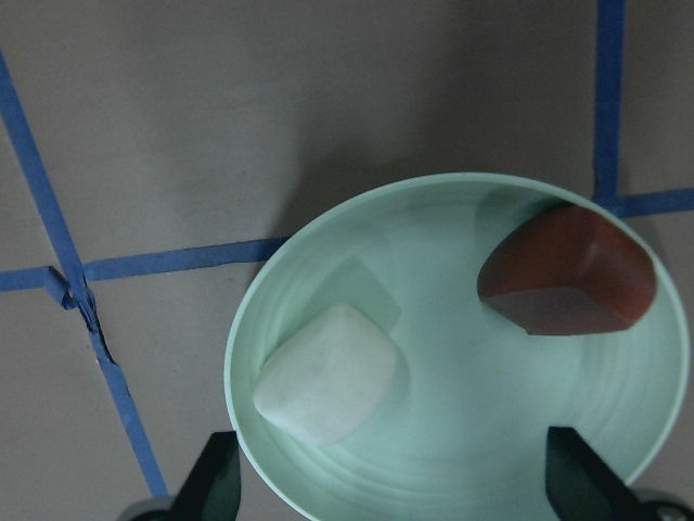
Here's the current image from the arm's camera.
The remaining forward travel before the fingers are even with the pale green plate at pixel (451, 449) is 0.094 m.
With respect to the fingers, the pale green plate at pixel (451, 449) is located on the right.
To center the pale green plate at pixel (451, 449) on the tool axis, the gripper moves 0.039 m right and 0.050 m down.
